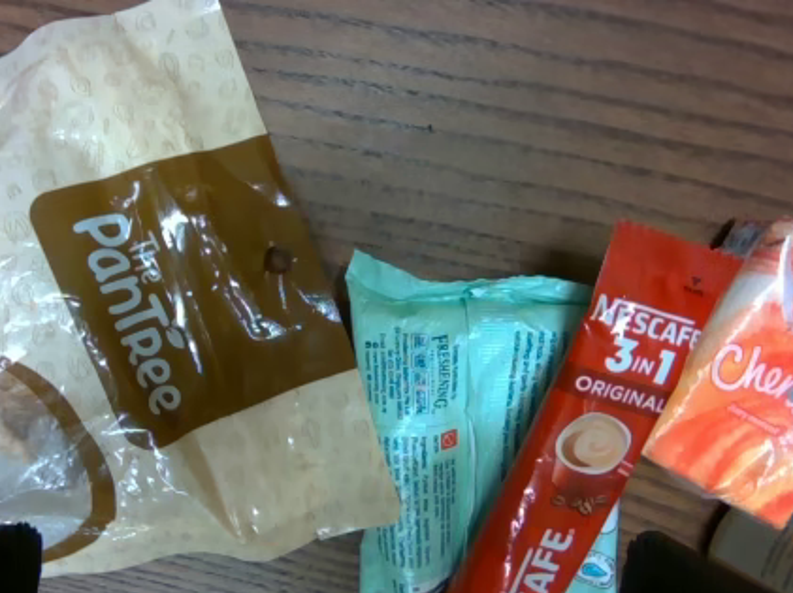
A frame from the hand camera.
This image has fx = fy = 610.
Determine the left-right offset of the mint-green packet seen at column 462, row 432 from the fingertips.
3.4cm to the right
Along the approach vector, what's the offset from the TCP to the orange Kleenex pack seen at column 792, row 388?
7.4cm
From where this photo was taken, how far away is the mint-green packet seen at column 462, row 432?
16.4cm
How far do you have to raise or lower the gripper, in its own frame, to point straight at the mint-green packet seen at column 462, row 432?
2.0cm down
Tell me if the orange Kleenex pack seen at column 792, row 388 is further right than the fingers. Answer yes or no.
yes
